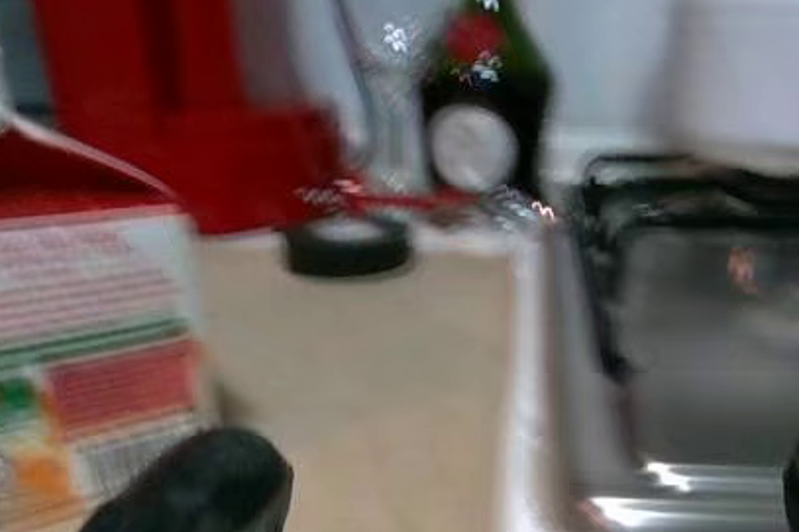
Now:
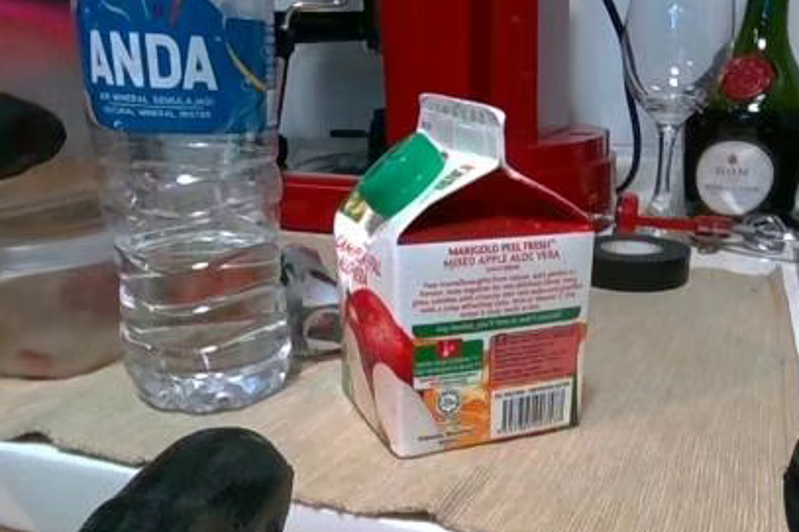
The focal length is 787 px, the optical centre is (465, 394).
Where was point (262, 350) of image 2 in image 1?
out of view
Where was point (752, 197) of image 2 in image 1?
[493, 170]
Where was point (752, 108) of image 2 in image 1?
[482, 73]
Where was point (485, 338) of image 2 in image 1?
[35, 374]
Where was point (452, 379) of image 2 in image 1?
out of view
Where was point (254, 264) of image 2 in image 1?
out of view
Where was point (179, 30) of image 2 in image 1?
out of view
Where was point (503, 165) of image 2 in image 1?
[9, 122]
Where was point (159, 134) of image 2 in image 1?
out of view
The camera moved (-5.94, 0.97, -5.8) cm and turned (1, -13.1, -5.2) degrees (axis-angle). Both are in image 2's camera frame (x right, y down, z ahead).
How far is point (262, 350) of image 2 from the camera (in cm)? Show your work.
Match in image 1: out of view, so can't triangulate
Estimated depth: about 29.6 cm
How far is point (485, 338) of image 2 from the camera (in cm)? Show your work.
Match in image 1: (35, 374)
Lens distortion: small
Corrected for the turn = (35, 374) rotated by (-1, 13.1, 5.2) degrees = (249, 361)
Parallax in x = 249 - 485 = -236 px
Pixels from centre = 249 - 465 = -216 px
Depth = (focal length * move right - pixels from centre * move ahead) / parallax = (787 * (-5.94) - (-216) * (-5.8)) / (-236) = (-4674.78 - 1252.8) / (-236) = -5927.58 / (-236) = 25.1 cm
